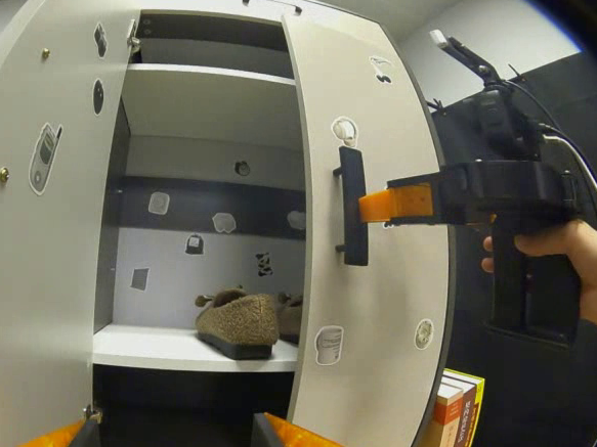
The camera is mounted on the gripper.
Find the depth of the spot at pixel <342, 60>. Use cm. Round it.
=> 49
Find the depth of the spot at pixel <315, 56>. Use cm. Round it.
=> 47
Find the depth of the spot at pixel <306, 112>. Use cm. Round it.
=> 43
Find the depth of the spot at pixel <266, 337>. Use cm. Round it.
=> 36
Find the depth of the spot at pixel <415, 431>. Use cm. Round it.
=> 42
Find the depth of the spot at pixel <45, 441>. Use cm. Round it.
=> 7
